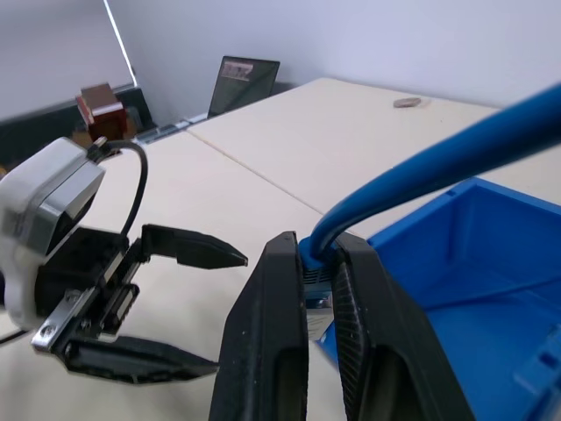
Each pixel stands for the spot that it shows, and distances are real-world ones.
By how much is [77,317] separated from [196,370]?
0.066 m

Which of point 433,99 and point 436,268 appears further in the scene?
point 433,99

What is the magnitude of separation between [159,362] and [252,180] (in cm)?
35.5

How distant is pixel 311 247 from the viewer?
3.14 inches

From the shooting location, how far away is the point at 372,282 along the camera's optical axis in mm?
69

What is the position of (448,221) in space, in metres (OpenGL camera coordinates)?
(0.125, -0.007, -0.254)

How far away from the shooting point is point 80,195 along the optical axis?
158mm

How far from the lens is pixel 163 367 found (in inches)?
6.71

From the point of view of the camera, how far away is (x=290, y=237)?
0.087 meters

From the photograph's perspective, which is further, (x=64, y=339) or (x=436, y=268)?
(x=436, y=268)

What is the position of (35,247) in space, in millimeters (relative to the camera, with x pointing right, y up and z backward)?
(-110, -16, -155)

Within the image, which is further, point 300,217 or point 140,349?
point 300,217

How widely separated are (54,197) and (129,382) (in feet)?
0.329

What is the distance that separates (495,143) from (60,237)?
181 mm

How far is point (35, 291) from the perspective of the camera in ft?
0.577

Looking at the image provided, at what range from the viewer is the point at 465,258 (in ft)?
0.921

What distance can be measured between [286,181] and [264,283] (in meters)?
0.418

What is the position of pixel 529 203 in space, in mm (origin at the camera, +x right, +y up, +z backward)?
(165, 6, -227)

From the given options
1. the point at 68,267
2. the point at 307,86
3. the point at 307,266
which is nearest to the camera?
the point at 307,266

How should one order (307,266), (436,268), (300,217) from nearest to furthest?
(307,266), (436,268), (300,217)

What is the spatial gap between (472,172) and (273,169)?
0.479 m

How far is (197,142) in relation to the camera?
2.227 feet

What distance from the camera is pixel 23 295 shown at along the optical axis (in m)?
0.169
